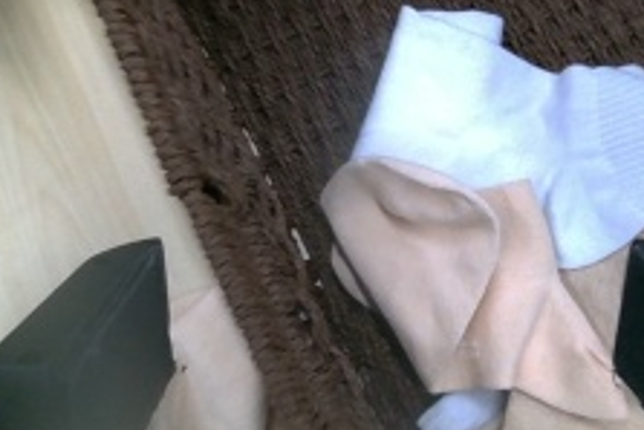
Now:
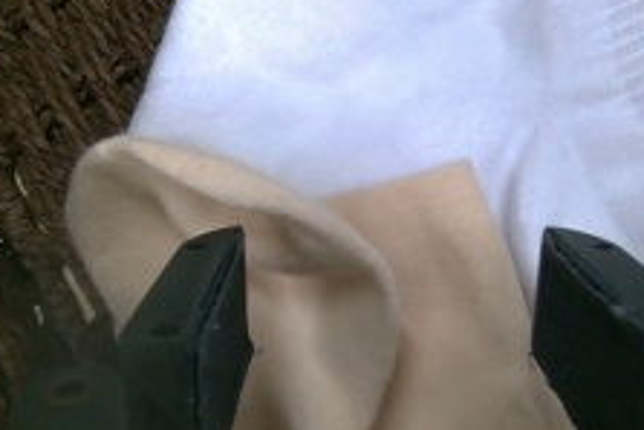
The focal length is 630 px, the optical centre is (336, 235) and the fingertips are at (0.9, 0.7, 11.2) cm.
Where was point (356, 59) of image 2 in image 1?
[469, 128]
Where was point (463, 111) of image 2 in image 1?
[524, 158]
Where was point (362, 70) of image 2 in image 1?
[472, 134]
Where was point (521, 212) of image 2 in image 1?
[552, 206]
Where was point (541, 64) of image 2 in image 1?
[564, 138]
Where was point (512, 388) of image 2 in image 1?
[546, 288]
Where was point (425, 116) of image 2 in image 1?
[505, 159]
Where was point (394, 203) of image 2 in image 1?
[494, 197]
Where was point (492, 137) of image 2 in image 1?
[539, 171]
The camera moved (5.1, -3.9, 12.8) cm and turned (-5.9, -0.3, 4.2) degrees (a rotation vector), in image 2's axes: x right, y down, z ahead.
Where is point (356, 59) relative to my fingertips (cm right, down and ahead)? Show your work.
Same point in image 1: (469, 128)
Lens distortion: small
Corrected for the turn = (469, 128) rotated by (5.9, 0.3, -4.2) degrees = (465, 50)
Disparity in x = 465 - 356 = 109 px
Pixels from centre = 465 - 336 = 129 px
Depth = (focal length * move right - pixels from centre * move ahead) / disparity = (630 * 5.1 - 129 * 12.8) / 109 = (3213 - 1651.2) / 109 = 1561.8 / 109 = 14.3 cm
Right of the camera = (x - centre x) * depth / focal length = (356 - 336) * 14.3 / 630 = 0.5 cm
Down from the camera = (y - centre y) * depth / focal length = (59 - 235) * 14.3 / 630 = -4.0 cm
Offset = (right, down, depth) - fingertips = (0.5, -4.0, 14.3) - (0.9, 0.7, 11.2) = (-0.4, -4.7, 3.1) cm
Between the fingers? no
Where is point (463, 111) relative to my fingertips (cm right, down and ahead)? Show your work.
Same point in image 1: (524, 158)
Lens distortion: small
Corrected for the turn = (524, 158) rotated by (5.9, 0.3, -4.2) degrees = (523, 77)
Disparity in x = 523 - 463 = 60 px
Pixels from centre = 523 - 336 = 187 px
Depth = (focal length * move right - pixels from centre * move ahead) / disparity = (630 * 5.1 - 187 * 12.8) / 60 = (3213 - 2393.6) / 60 = 819.4 / 60 = 13.7 cm
Right of the camera = (x - centre x) * depth / focal length = (463 - 336) * 13.7 / 630 = 2.8 cm
Down from the camera = (y - centre y) * depth / focal length = (111 - 235) * 13.7 / 630 = -2.7 cm
Offset = (right, down, depth) - fingertips = (2.8, -2.7, 13.7) - (0.9, 0.7, 11.2) = (1.9, -3.4, 2.5) cm
Between the fingers? no
